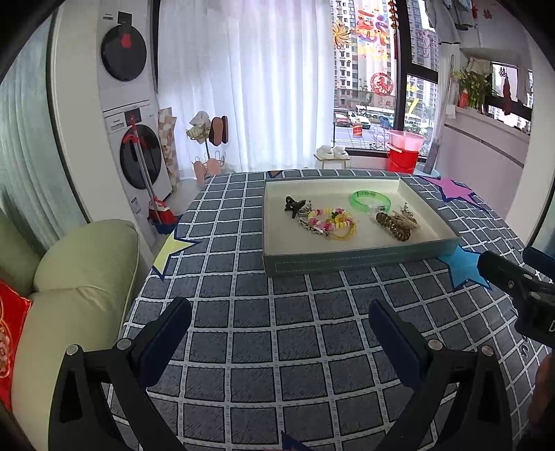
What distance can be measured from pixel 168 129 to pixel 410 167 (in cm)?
216.7

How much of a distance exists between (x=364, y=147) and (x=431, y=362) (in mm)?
2247

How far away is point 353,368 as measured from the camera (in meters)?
0.15

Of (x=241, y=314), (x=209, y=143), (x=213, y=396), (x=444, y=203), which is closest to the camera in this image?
(x=213, y=396)

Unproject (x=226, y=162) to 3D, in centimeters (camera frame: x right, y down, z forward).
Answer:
(-50.0, -70.3, 188.2)

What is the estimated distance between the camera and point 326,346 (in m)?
0.18

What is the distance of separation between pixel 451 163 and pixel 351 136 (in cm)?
106.6

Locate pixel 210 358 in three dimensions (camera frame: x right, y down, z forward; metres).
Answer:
(-0.064, 0.113, 0.168)

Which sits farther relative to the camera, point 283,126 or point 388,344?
point 283,126

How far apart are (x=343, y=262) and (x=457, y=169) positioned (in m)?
2.08

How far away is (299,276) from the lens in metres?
0.25

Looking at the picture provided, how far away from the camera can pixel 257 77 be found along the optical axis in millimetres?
1404

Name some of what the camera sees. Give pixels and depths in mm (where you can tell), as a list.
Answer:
- green bangle [370, 201]
- brown coil hair tie [392, 226]
- shallow grey-green tray [347, 265]: 243 mm
- pink-and-yellow bead bracelet [330, 219]
- cream sofa [69, 295]

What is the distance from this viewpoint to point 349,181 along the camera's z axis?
394 millimetres

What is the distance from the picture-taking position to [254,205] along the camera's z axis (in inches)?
15.07

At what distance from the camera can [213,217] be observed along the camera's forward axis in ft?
1.18

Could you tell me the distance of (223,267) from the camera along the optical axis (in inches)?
10.39

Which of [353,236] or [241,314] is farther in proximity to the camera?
[353,236]
